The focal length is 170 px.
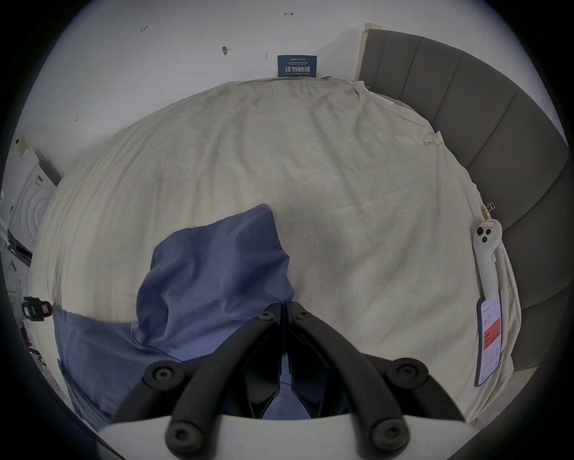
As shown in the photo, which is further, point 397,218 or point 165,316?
point 397,218

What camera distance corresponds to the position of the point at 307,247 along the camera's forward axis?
177mm

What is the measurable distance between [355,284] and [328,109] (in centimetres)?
37.3

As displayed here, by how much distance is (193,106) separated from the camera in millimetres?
406

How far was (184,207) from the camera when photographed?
0.674 feet

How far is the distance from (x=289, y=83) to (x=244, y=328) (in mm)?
712

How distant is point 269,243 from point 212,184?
0.132m

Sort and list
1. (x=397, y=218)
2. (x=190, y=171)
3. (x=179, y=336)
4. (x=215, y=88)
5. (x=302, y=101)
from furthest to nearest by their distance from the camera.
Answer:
(x=215, y=88), (x=302, y=101), (x=190, y=171), (x=397, y=218), (x=179, y=336)

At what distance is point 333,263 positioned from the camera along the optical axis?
169 millimetres

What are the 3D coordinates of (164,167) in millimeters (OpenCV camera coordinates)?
(-229, -116, 249)

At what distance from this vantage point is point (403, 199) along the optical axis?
0.201 metres

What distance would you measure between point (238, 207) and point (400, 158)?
28.0 centimetres

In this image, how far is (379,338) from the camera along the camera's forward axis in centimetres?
13.1

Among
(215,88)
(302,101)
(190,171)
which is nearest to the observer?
(190,171)

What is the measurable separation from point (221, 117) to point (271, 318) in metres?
0.429

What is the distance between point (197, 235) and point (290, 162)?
161 millimetres

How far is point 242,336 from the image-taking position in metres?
0.066

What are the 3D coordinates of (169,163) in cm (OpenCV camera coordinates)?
(-22.0, -12.6, 25.4)

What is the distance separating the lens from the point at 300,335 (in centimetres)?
7.3

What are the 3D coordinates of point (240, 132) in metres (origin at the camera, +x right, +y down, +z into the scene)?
(-0.090, -0.187, 0.283)

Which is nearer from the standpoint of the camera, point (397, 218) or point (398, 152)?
point (397, 218)

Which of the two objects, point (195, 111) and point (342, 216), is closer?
point (342, 216)

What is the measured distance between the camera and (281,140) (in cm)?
26.2
